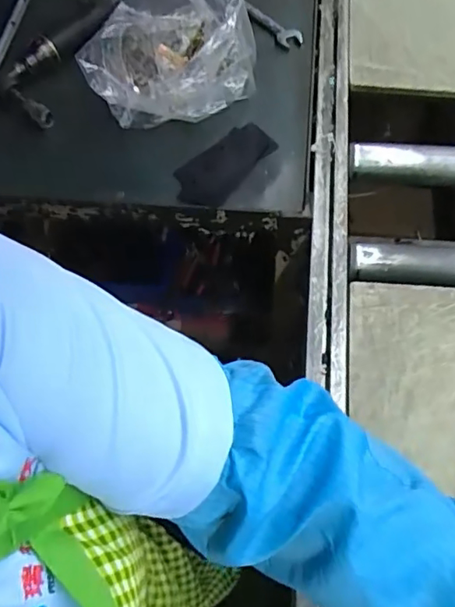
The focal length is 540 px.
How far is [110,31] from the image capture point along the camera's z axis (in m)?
0.616

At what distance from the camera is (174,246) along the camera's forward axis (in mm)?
1013

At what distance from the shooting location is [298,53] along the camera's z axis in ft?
2.311

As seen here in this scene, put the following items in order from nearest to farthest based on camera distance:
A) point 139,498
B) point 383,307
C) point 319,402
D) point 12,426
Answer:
point 12,426, point 139,498, point 319,402, point 383,307

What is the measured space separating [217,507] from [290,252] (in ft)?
1.334

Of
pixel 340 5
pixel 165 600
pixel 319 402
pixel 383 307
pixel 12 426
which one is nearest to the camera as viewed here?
pixel 12 426

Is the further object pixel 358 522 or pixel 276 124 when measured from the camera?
pixel 276 124

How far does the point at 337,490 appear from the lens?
10.68 inches

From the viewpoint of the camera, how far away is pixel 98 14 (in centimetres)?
67.7

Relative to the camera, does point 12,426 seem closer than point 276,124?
Yes

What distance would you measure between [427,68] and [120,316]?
59.0 centimetres

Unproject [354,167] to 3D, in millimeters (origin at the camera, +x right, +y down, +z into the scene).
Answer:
(161, -172, 664)

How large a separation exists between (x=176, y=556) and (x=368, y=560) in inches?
13.20

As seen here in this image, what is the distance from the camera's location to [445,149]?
2.128ft

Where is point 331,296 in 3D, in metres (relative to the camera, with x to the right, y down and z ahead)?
(0.112, -0.007, 0.566)

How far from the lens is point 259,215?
589 mm

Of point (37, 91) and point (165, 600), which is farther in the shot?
point (37, 91)

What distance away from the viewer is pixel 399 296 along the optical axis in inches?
21.57

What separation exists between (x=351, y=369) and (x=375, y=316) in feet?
0.214

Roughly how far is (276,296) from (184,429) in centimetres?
48.6

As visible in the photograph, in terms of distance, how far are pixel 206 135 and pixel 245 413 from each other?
1.456 feet

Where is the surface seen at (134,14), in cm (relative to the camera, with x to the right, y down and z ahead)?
(-11.2, -35.6, 66.8)

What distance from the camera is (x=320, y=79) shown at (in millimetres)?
694
